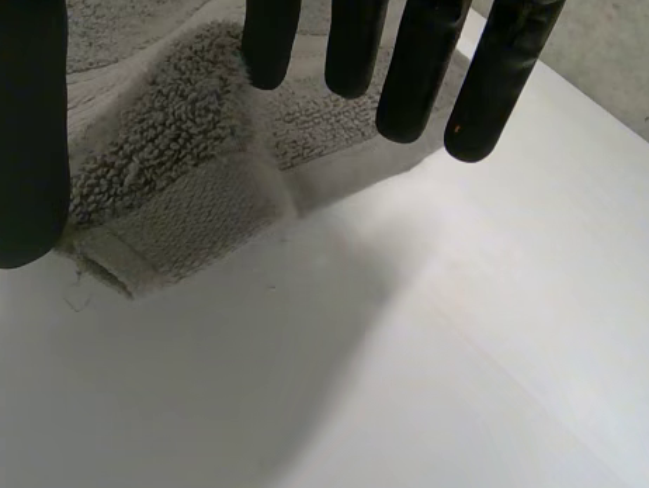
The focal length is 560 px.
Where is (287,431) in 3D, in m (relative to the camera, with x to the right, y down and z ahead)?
(-0.009, 0.044, 0.132)

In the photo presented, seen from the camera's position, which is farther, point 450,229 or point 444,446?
point 450,229

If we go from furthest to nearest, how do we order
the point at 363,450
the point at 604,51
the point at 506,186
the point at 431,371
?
the point at 604,51, the point at 506,186, the point at 431,371, the point at 363,450

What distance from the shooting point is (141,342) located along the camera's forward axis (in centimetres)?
12.7

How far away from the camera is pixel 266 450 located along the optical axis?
126mm

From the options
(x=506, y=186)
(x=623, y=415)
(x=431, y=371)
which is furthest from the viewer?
(x=506, y=186)

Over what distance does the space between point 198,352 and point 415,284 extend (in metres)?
0.09

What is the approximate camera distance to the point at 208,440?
120mm

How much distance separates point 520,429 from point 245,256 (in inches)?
3.89

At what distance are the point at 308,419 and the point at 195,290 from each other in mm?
43

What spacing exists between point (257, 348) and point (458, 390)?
68mm

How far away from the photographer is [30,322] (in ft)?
0.38

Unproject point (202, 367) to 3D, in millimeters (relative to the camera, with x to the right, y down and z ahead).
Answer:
(-29, 29, 131)

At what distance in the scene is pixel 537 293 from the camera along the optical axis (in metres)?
0.24

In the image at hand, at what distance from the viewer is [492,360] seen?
193 mm

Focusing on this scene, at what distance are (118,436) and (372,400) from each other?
6.9 centimetres

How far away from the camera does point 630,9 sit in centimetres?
59.3

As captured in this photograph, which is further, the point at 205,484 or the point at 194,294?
the point at 194,294

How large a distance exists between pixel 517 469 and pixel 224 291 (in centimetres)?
9.7

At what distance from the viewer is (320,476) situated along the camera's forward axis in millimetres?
129

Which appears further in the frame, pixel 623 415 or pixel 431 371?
pixel 623 415

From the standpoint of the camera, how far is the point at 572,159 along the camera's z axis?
41.1cm

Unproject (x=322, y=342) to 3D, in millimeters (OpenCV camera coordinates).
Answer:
(-1, 27, 156)
